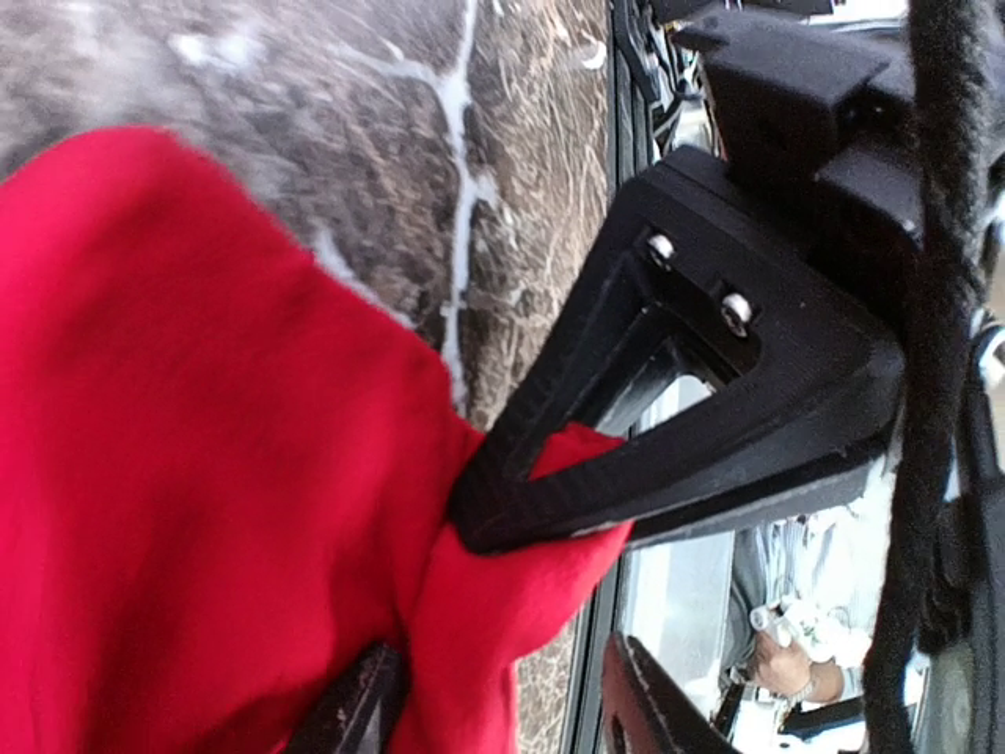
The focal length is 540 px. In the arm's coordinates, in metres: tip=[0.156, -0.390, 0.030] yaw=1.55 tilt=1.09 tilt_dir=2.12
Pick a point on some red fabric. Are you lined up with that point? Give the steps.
Red fabric: at (236, 448)
Where the gripper would land if it went straight down: (501, 660)
Gap right in the picture ≈ -0.040 m
Gap up in the picture ≈ 0.041 m
Picture right, in the arm's axes = (cos(yaw), sin(yaw)) = (cos(1.55), sin(1.55)) = (0.021, 1.000)
Picture up, in the arm's axes = (-sin(yaw), cos(yaw)) = (-1.000, 0.021)
Move = gap right × picture right + gap up × picture up = -0.040 × (0.021, 1.000) + 0.041 × (-1.000, 0.021) = (-0.042, -0.039) m
Target = tip + move = (0.156, -0.390) + (-0.042, -0.039) = (0.114, -0.429) m
Length of the move = √((-0.042)² + (-0.039)²) = 0.057 m
Lined up (within 0.02 m)? 0.057 ≥ 0.02, so no
